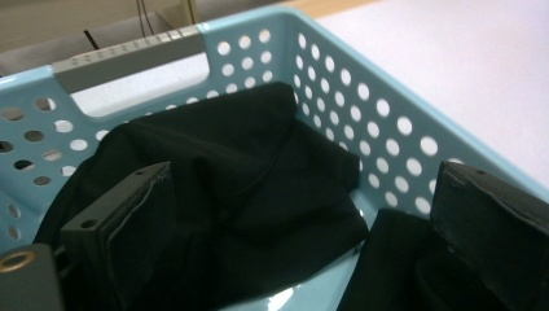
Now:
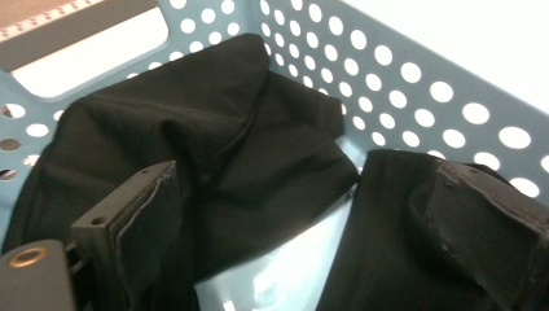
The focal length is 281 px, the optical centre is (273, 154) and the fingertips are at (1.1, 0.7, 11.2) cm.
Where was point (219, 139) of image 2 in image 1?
[241, 178]
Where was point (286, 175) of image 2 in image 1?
[299, 222]
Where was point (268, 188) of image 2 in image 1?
[281, 232]
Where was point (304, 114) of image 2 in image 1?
[323, 165]
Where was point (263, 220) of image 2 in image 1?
[273, 263]
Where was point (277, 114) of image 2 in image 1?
[297, 161]
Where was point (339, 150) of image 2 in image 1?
[352, 205]
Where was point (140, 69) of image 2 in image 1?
[179, 102]
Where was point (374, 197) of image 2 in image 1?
[381, 256]
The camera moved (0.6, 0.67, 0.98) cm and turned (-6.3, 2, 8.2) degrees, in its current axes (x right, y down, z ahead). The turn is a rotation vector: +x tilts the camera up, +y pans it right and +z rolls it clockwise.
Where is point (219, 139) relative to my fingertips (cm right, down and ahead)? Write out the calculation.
Match in image 1: (241, 178)
Lens distortion: small
Corrected for the turn = (241, 178) rotated by (6.3, -2, -8.2) degrees = (233, 152)
Disparity in x = 233 - 219 = 14 px
Pixels from centre = 233 - 273 = -40 px
Depth = (focal length * move right - pixels from centre * move ahead) / disparity = (281 * 0.6 - (-40) * 0.98) / 14 = (168.6 - (-39.2)) / 14 = 207.8 / 14 = 14.8 cm
Right of the camera = (x - centre x) * depth / focal length = (219 - 273) * 14.8 / 281 = -2.8 cm
Down from the camera = (y - centre y) * depth / focal length = (139 - 154) * 14.8 / 281 = -0.8 cm
From the fingertips = (right, down, depth) - fingertips = (-2.8, -0.8, 14.8) - (1.1, 0.7, 11.2) = (-3.9, -1.5, 3.6) cm
Between the fingers? no
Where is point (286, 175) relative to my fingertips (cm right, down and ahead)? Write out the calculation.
Match in image 1: (299, 222)
Lens distortion: small
Corrected for the turn = (299, 222) rotated by (6.3, -2, -8.2) degrees = (296, 186)
Disparity in y = 186 - 175 = 11 px
Pixels from centre = 186 - 154 = 32 px
Depth = (focal length * move down - pixels from centre * move ahead) / disparity = (281 * 0.67 - 32 * 0.98) / 11 = (188.27 - 31.36) / 11 = 156.91 / 11 = 14.3 cm
Right of the camera = (x - centre x) * depth / focal length = (286 - 273) * 14.3 / 281 = 0.7 cm
Down from the camera = (y - centre y) * depth / focal length = (175 - 154) * 14.3 / 281 = 1.1 cm
From the fingertips = (right, down, depth) - fingertips = (0.7, 1.1, 14.3) - (1.1, 0.7, 11.2) = (-0.4, 0.4, 3.1) cm
Between the fingers? no
